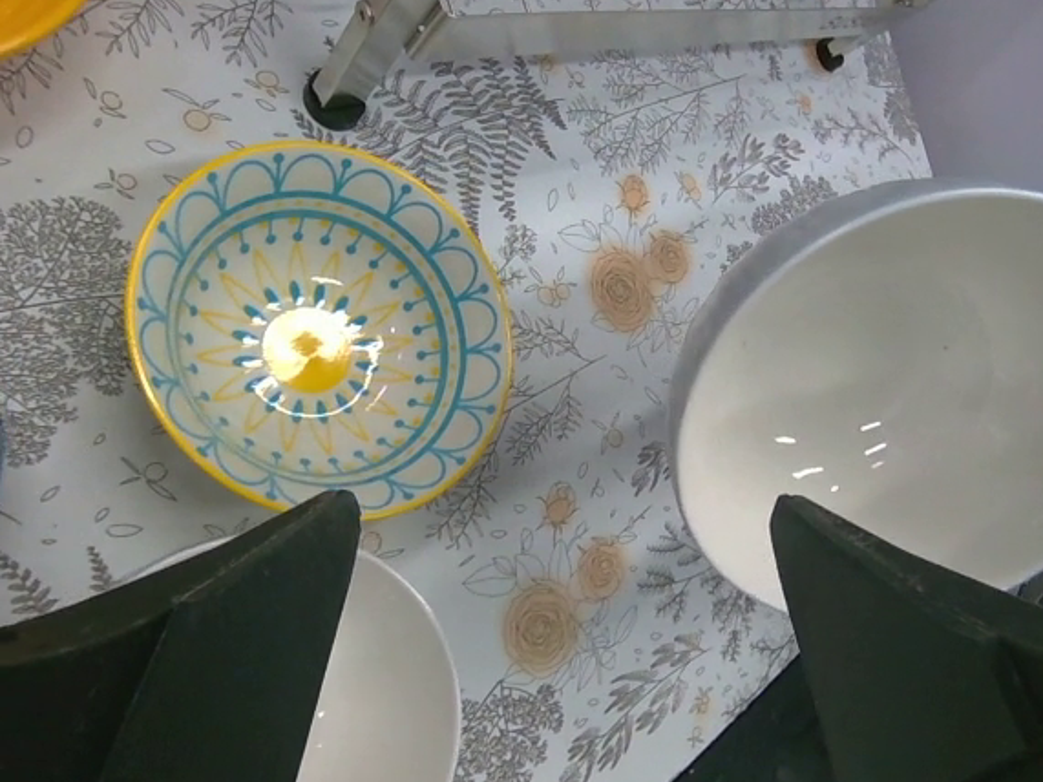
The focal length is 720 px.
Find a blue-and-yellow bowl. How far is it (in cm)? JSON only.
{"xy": [318, 309], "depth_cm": 26.7}
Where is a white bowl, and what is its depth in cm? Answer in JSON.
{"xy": [932, 359], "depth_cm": 21.4}
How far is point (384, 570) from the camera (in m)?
0.212
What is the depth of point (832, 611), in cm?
11.7
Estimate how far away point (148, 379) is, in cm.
19.2
